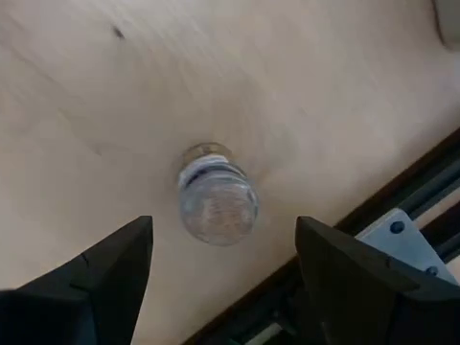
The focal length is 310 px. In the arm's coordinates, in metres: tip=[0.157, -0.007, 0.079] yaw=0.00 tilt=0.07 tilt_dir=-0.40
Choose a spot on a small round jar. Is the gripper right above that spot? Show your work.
Small round jar: at (217, 195)
Spot straight below the gripper: (210, 176)
Gap right in the image ≈ 0.002 m
Gap up in the image ≈ -0.007 m
Image right, in the arm's axes = (cos(yaw), sin(yaw)) = (cos(0.00), sin(0.00)) = (1.000, 0.000)
Image up, in the arm's axes = (-sin(yaw), cos(yaw)) = (0.000, 1.000)
Move = gap right × image right + gap up × image up = 0.002 × (1.000, 0.000) + (-0.007) × (0.000, 1.000) = (0.002, -0.007) m
Target = tip + move = (0.157, -0.007) + (0.002, -0.007) = (0.159, -0.014) m
Distance to move = √(0.002² + (-0.007)²) = 0.007 m
Lined up (within 0.02 m)? 0.007 < 0.02, so yes
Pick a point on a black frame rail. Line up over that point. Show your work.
Black frame rail: at (424, 182)
Spot straight below the gripper: (210, 176)
Gap right in the image ≈ 0.144 m
Gap up in the image ≈ -0.022 m
Image right, in the arm's axes = (cos(yaw), sin(yaw)) = (cos(0.00), sin(0.00)) = (1.000, 0.000)
Image up, in the arm's axes = (-sin(yaw), cos(yaw)) = (0.000, 1.000)
Move = gap right × image right + gap up × image up = 0.144 × (1.000, 0.000) + (-0.022) × (0.000, 1.000) = (0.144, -0.022) m
Target = tip + move = (0.157, -0.007) + (0.144, -0.022) = (0.301, -0.029) m
Distance to move = √(0.144² + (-0.022)²) = 0.146 m
Lined up before the move (within 0.02 m)? 0.146 ≥ 0.02, so no
